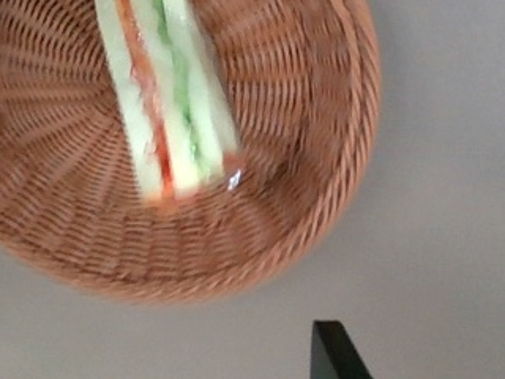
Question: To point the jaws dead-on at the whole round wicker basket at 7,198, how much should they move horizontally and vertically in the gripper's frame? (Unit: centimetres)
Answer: 12.7 centimetres left, then 3.8 centimetres down

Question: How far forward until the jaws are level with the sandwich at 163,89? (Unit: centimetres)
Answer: Around 14.0 centimetres

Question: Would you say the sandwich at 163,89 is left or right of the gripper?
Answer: Left

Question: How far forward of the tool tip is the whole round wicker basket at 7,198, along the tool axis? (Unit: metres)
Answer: Around 0.246 metres

